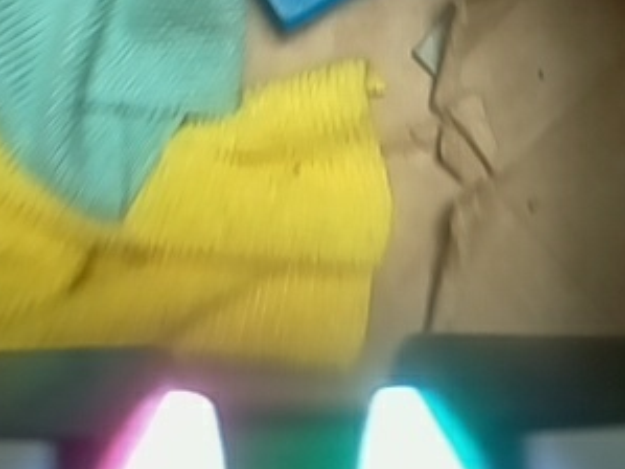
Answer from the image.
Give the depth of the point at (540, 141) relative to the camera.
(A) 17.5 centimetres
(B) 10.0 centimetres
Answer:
A
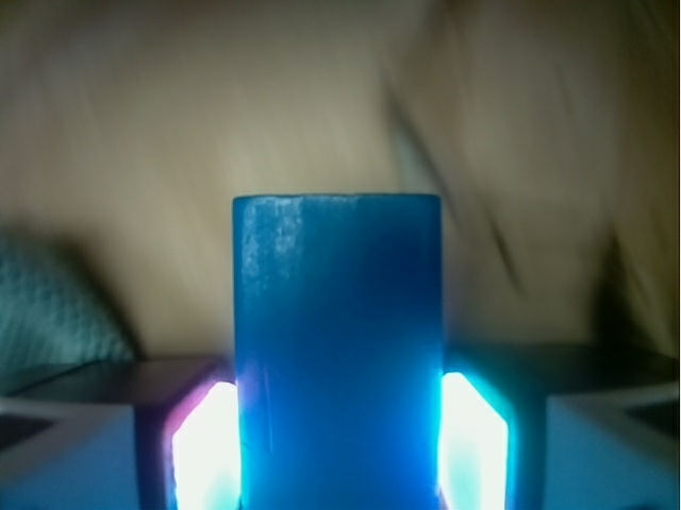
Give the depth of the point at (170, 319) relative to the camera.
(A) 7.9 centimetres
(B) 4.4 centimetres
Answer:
A
